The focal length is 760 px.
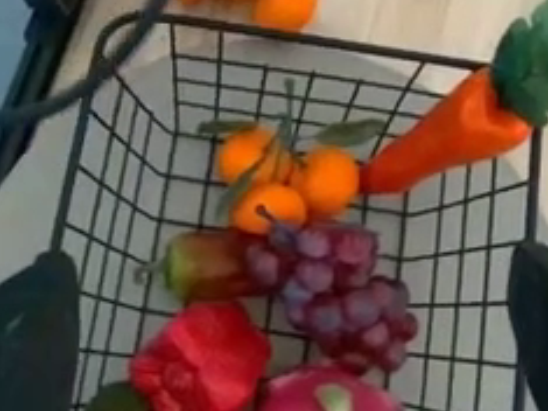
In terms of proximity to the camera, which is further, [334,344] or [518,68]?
[334,344]

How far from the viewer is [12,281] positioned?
93 millimetres

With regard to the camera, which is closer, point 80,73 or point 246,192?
point 246,192

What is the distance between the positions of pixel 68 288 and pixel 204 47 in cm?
42.5

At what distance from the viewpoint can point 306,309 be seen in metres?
0.405

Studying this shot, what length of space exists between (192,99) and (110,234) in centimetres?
11.2

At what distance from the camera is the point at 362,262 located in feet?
1.312

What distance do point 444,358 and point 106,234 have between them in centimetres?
21.2

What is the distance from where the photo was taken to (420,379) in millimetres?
467

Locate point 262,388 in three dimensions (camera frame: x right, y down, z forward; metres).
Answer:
(-0.008, 0.098, 0.417)

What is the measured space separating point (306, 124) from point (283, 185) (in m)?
0.070

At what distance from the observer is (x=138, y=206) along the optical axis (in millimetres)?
467

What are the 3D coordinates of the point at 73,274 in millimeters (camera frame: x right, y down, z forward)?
(-27, 9, 101)

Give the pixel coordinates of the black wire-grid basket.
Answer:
(166, 120)

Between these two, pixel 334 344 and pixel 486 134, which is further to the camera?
pixel 334 344

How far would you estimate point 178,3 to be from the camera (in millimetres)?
507

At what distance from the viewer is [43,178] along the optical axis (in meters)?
0.468

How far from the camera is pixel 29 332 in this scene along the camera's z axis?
0.269 ft
